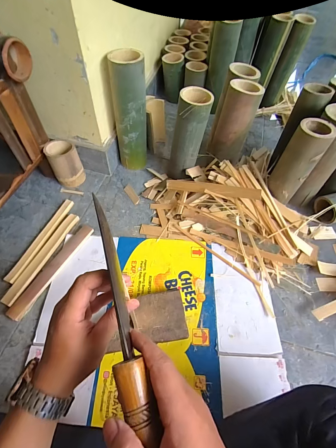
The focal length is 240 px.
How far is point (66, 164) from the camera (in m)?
0.708
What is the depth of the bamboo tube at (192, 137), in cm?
70.2
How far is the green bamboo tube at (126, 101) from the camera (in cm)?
73.1
